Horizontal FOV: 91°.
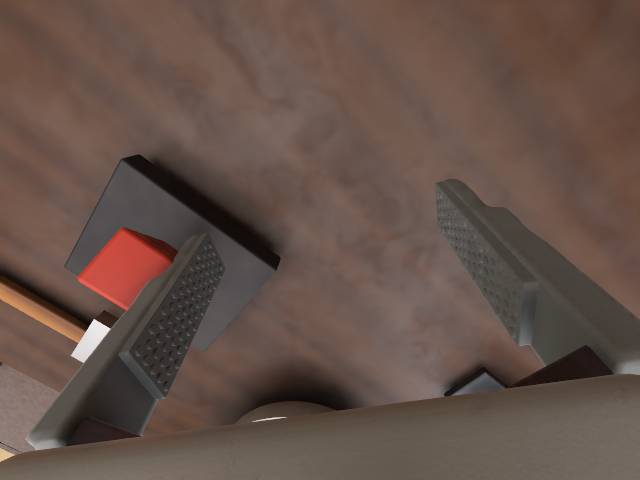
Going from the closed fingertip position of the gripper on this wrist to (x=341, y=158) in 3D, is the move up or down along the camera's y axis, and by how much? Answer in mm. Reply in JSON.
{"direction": "up", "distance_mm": 55}

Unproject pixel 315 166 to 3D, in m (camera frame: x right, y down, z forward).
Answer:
(-0.003, -0.055, 0.235)

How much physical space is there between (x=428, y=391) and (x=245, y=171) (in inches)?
10.98

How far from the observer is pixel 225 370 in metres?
0.326

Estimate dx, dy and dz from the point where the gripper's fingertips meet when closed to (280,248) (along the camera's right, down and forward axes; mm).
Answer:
(-34, 12, 119)

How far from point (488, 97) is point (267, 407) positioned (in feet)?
1.055

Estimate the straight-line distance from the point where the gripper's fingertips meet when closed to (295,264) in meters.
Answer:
0.129

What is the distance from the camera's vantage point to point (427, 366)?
308mm

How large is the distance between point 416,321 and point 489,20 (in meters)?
0.230

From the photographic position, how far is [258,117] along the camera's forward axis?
0.224 m

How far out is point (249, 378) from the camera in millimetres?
328

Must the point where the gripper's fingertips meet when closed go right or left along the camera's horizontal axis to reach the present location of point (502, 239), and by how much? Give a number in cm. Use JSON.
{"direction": "right", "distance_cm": 5.1}

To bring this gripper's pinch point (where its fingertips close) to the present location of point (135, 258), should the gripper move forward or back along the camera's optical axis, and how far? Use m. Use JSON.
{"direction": "back", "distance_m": 0.022}

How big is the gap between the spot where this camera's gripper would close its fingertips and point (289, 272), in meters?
0.135

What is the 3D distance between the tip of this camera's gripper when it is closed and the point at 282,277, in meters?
0.140

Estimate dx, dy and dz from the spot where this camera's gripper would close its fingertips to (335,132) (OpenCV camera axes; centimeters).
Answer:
(1.0, -7.2, 7.9)

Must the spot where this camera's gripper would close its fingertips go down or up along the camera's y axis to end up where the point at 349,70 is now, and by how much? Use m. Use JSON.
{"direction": "up", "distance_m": 0.108}

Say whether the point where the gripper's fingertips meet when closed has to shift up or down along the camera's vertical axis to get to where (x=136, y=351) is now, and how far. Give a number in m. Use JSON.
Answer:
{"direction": "down", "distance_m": 0.037}

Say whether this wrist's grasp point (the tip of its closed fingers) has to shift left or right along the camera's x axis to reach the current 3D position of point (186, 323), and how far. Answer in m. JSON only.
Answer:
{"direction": "left", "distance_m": 0.050}

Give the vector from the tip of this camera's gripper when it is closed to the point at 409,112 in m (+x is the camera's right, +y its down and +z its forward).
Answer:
(0.061, -0.083, 0.071)
